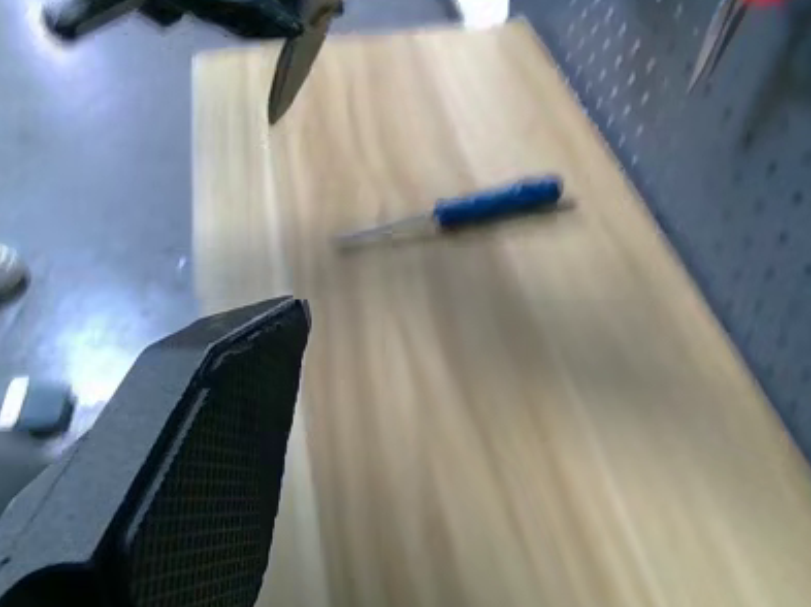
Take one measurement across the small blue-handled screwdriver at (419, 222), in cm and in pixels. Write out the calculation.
Real span ≈ 15.0 cm
Endpoints: (340, 242), (562, 186)
Apparent span = √((562 − 340)² + (242 − 186)²) = 229 px
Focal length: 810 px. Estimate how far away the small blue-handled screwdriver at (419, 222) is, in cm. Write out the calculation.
Depth = focal length × real span ÷ apparent span = 810 × 15.0 ÷ 229 = 53.1 cm
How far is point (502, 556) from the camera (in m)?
0.366
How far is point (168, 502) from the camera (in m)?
0.065
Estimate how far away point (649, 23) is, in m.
0.505
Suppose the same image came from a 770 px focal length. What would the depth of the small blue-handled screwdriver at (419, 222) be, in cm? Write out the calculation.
Depth = focal length × real span ÷ apparent span = 770 × 15.0 ÷ 229 = 50.4 cm
